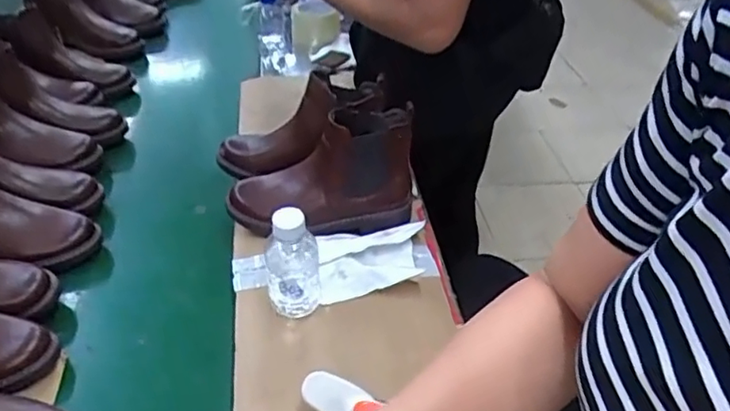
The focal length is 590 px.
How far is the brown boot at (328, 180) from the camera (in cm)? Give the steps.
Edges: (228, 193), (412, 193)
True span ≈ 22.9 cm
Span in the image = 412 − 228 = 184 px
Depth = focal length × true span / span in the image = 590 × 22.9 / 184 = 73.4 cm
